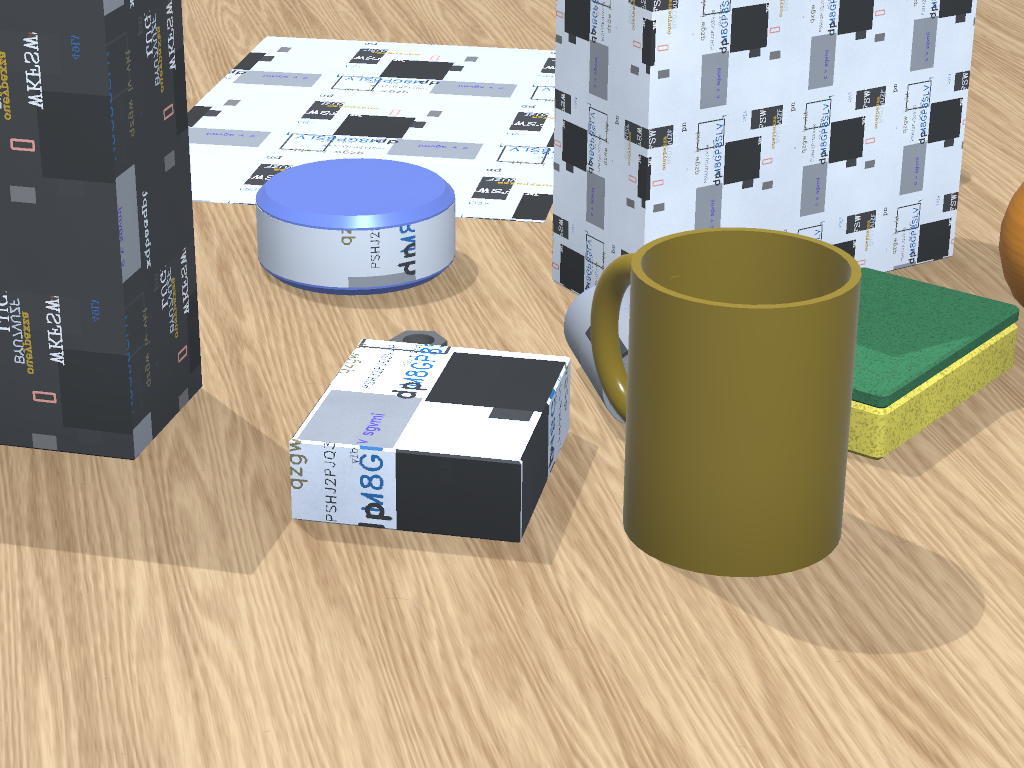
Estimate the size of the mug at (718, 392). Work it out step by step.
Real size ≈ 11.5 cm
Opposite edges: (704, 573), (731, 227)
Apparent size = √((731 - 704)² + (573 - 227)²) = 347 px
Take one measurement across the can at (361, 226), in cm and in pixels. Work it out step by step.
Real size ≈ 8.3 cm
Opposite edges: (257, 226), (454, 226)
Apparent size = 454 - 257 = 197 px
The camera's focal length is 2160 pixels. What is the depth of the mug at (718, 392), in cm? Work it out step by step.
Distance from the camera = focal length × real size / apparent size = 2160 × 11.5 / 347 = 71.6 cm
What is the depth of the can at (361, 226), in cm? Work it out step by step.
Distance from the camera = focal length × real size / apparent size = 2160 × 8.3 / 197 = 91.0 cm
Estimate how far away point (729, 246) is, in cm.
71.1
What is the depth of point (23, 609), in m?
0.660
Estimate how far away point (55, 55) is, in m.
0.701
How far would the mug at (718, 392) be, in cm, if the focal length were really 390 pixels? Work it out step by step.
Distance from the camera = focal length × real size / apparent size = 390 × 11.5 / 347 = 12.9 cm
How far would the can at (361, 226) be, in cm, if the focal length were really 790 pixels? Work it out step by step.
Distance from the camera = focal length × real size / apparent size = 790 × 8.3 / 197 = 33.3 cm
